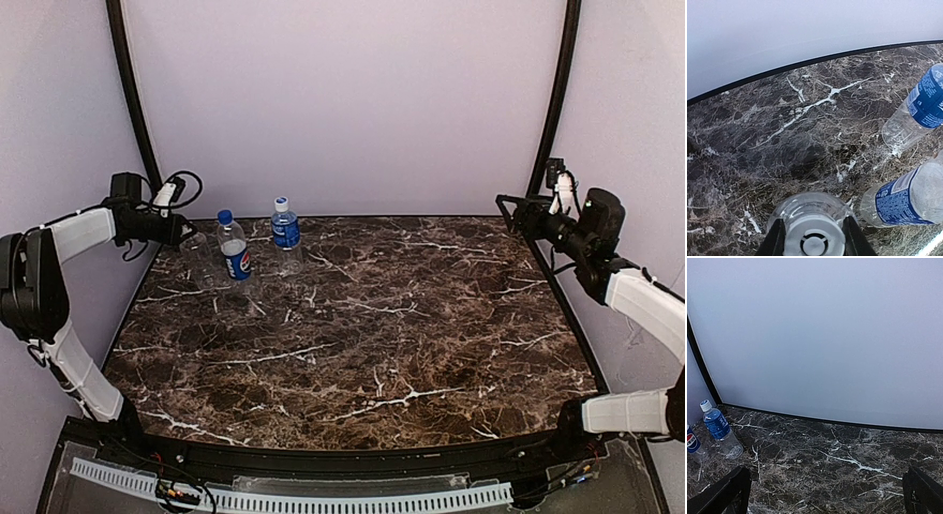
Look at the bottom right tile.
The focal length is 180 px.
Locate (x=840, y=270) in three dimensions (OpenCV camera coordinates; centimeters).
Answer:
(5.8, -28.0, 37.7)

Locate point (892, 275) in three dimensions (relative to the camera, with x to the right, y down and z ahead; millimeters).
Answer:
(170, -249, 332)

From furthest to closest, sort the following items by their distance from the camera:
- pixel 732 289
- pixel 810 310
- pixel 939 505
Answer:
pixel 732 289 → pixel 810 310 → pixel 939 505

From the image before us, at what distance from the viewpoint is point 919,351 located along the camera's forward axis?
0.39 m

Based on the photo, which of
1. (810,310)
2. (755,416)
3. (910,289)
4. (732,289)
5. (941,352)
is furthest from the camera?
(755,416)

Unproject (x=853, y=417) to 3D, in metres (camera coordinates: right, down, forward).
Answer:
(0.126, 0.102, 0.581)

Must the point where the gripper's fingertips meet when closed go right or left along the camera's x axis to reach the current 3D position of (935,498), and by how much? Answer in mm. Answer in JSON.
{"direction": "right", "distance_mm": 45}

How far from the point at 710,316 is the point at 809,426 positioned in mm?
617

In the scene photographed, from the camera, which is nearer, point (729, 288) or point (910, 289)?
point (910, 289)

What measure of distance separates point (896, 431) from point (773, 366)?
0.46 m

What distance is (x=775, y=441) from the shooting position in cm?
57.4

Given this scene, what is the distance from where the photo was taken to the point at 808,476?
1.406 feet

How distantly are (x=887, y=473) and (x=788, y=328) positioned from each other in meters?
0.48

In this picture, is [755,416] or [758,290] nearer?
[758,290]

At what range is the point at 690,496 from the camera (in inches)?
15.87

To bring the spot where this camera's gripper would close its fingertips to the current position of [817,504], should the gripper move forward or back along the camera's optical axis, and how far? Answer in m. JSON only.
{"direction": "forward", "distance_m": 0.259}

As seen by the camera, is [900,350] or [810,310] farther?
[810,310]

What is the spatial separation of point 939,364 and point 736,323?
2.190 ft

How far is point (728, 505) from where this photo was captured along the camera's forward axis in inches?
3.05

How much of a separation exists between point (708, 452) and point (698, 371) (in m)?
0.49

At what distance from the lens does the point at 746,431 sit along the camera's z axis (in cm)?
65.2

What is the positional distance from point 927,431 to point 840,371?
1.046ft

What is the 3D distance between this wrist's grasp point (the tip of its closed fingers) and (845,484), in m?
0.35

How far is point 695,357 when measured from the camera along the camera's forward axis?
0.83m

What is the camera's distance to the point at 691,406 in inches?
32.32

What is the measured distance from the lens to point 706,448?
60.3cm

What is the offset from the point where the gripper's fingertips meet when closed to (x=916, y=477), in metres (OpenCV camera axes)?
(0.046, -0.004, -0.016)
